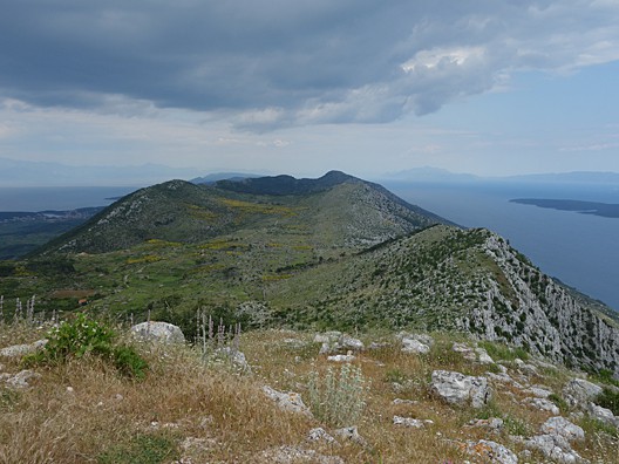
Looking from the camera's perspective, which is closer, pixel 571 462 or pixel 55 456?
pixel 55 456

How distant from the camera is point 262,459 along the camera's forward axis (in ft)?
15.4

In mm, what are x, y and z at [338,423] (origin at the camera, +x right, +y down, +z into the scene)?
(450, 3085, 6283)

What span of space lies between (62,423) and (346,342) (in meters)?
11.0

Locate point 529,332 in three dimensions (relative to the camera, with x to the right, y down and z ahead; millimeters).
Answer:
(18838, 8681, 34683)

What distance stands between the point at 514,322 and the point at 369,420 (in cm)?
3171

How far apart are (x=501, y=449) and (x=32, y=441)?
6.52 meters

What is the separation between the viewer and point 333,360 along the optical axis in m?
12.7

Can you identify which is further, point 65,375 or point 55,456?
point 65,375

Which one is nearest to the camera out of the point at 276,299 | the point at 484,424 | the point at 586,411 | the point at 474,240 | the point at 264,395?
the point at 264,395

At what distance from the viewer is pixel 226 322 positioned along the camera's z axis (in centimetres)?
5049

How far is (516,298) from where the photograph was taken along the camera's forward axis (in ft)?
121

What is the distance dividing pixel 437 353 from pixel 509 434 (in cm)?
613

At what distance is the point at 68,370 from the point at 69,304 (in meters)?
83.9

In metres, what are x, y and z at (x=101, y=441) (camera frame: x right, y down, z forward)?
(-2.55, 2.57, 4.62)

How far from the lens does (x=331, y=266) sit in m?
76.3

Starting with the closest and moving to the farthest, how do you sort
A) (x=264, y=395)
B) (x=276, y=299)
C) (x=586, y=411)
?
1. (x=264, y=395)
2. (x=586, y=411)
3. (x=276, y=299)

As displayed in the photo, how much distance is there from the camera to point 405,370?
11615mm

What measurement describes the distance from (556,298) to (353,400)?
4481 cm

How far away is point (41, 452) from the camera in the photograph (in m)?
3.85

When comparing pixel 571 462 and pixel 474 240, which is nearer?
pixel 571 462

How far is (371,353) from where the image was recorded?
13.9 m

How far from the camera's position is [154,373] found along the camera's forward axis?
23.4 feet
